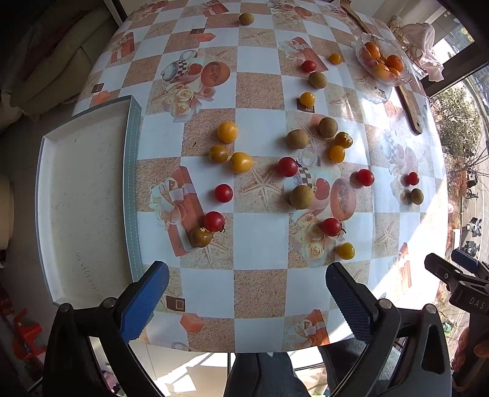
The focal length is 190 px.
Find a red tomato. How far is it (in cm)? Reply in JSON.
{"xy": [223, 193], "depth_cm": 19.9}
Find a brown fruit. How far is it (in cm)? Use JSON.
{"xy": [298, 138], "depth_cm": 19.8}
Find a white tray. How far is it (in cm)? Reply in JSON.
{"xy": [85, 191], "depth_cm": 19.7}
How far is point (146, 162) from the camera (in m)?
0.21
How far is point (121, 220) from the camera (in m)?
0.20
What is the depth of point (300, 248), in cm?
21.6
